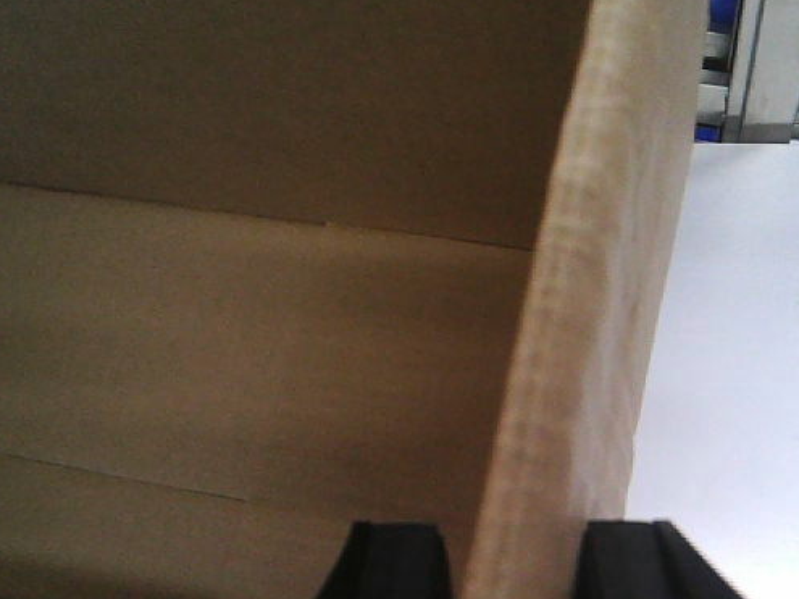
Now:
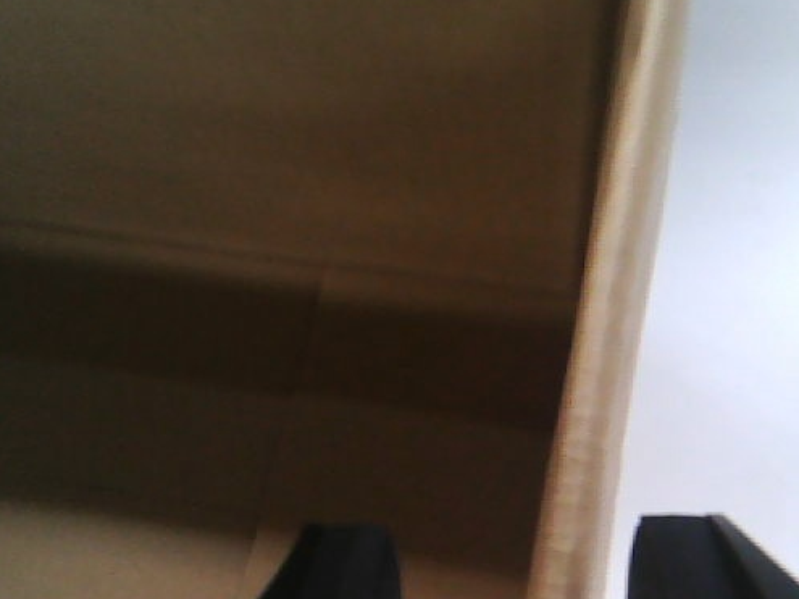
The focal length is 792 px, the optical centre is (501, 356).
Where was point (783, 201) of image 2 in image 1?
[724, 344]
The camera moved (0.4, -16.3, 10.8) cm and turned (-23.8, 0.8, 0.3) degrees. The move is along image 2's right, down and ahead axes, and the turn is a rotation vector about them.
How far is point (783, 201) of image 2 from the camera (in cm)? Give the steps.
In image 1: (724, 344)
Lens distortion: small
Without the rotation = (724, 344) rotated by (23.8, -0.8, -0.3) degrees = (733, -8)
Parallax in y = -8 − 201 = -209 px
Pixels from centre = -8 − 356 = -364 px
Depth = (focal length × move down − pixels from centre × move ahead) / parallax = (792 × (-16.3) − (-364) × 10.8) / (-209) = (-12909.6 − (-3931.2)) / (-209) = -8978.4 / (-209) = 43.0 cm
